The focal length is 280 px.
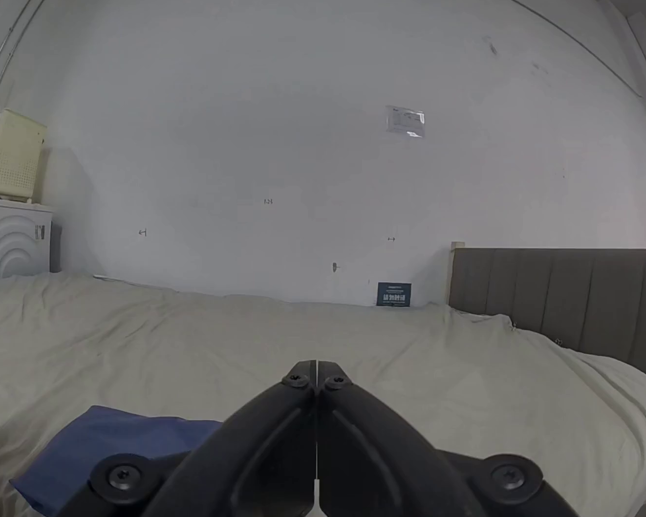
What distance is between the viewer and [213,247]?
49.41 inches

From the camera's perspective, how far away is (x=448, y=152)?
4.453 ft

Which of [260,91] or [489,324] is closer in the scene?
[489,324]

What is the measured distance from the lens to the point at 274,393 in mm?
84

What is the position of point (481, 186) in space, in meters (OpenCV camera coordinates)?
(0.904, -0.398, 1.385)

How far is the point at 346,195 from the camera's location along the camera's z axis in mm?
1310

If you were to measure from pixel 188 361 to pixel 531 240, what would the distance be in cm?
187.0

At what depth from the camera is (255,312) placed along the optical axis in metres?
0.974

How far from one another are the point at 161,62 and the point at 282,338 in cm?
165.2

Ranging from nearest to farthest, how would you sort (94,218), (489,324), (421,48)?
(489,324) < (94,218) < (421,48)

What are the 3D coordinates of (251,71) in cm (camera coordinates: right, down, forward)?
(-38.1, -100.0, 123.1)

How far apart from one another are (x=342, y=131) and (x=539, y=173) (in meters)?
1.363

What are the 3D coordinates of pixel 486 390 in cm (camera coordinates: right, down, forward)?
(31.9, 26.2, 44.7)

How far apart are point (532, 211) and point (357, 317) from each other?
4.513 ft

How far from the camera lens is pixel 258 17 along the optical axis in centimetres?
121.2

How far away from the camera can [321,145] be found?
4.225 ft

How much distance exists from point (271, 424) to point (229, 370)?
0.494 metres

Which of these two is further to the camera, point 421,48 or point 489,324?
point 421,48

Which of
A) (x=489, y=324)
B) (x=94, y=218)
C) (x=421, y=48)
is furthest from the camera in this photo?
(x=421, y=48)

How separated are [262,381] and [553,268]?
0.824 meters

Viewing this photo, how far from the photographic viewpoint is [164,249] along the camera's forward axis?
4.034 ft

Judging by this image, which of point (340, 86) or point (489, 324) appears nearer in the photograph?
point (489, 324)

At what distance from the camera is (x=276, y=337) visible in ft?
2.379
